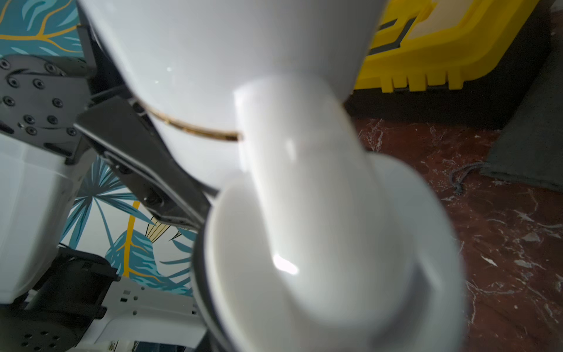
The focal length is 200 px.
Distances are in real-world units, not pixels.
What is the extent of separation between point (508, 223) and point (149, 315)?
0.504 m

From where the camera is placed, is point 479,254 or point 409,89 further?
point 409,89

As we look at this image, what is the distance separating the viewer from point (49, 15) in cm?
40.3

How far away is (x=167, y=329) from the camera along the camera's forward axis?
0.298 meters

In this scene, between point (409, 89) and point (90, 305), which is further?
point (409, 89)

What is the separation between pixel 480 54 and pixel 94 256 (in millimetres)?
557

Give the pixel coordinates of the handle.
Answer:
(304, 198)

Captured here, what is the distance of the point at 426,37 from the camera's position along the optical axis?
27.3 centimetres

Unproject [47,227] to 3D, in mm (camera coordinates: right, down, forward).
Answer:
(-221, 49, 190)

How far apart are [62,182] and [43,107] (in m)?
0.064

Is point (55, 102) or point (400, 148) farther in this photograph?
point (400, 148)

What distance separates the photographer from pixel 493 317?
0.764 ft

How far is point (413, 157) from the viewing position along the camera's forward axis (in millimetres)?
396

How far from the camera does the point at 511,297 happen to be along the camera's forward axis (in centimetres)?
23.0

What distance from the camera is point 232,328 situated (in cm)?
3.4

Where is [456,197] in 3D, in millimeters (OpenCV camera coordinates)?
(286, 36, 314)

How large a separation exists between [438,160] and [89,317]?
565 mm

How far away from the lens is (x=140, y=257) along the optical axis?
0.581 metres
